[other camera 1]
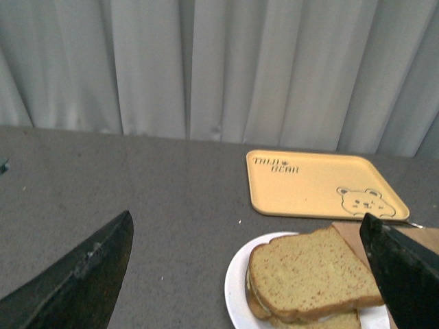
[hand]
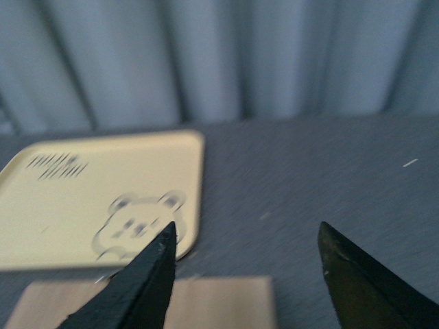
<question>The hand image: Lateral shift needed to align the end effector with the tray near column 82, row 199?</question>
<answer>7.8 inches left</answer>
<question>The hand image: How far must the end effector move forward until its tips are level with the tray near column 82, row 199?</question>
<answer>8.9 inches</answer>
